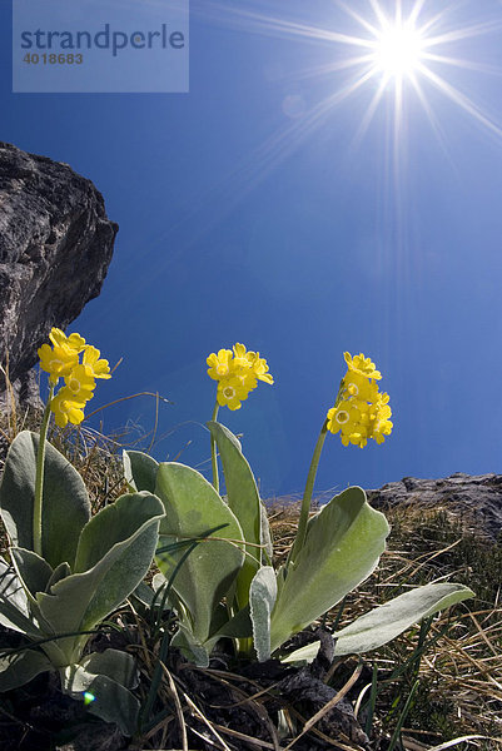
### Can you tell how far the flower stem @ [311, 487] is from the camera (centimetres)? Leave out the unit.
40.5

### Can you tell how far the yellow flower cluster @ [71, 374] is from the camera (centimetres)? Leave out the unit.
37.2

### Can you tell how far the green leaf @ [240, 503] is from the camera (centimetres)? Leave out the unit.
43.7

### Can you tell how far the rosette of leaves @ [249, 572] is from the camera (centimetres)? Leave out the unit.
42.2

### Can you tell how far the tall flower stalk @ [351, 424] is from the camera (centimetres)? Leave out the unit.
40.7

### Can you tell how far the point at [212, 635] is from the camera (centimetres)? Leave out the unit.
42.0

